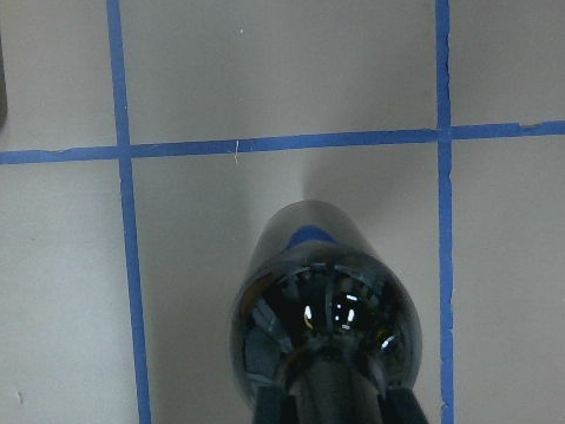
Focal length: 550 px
[request] what is distance of the surface at (115, 317) to the camera
Spell it out.
[reply] Forty-four centimetres.
[request] Could you estimate how far the surface at (504, 300) is from the camera? Spell it out.
[reply] Forty-one centimetres.
[request] Report the depth value at the surface at (69, 176). Spell it out.
[reply] Forty-three centimetres.
[request] From the viewpoint of this shot, is the surface at (212, 10) under 97 centimetres away? (yes/no)
[reply] Yes.
[request] From the camera, how far is the surface at (549, 18)? Spell it out.
[reply] Thirty-nine centimetres.
[request] I'd like the distance from the camera to the surface at (413, 280). Spell it out.
[reply] Forty-one centimetres.
[request] Camera-to-surface at (304, 96) range? Spell it out.
[reply] Forty-one centimetres.
